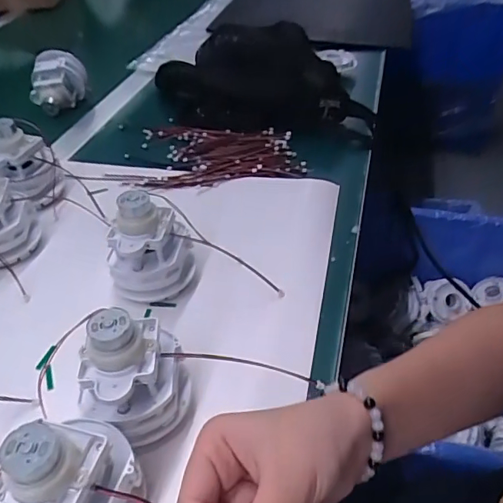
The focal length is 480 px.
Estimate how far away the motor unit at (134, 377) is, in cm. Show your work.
Opposite edges: (134, 318), (134, 447)
Actual span ≈ 7.8 cm
Span in the image = 447 - 318 = 129 px
Distance from the camera = focal length · actual span / span in the image = 480 · 7.8 / 129 = 29.0 cm
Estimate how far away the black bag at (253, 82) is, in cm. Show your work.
Opposite edges: (156, 74), (375, 123)
Actual span ≈ 28.5 cm
Span in the image = √((375 - 156)² + (123 - 74)²) = 224 px
Distance from the camera = focal length · actual span / span in the image = 480 · 28.5 / 224 = 61.1 cm
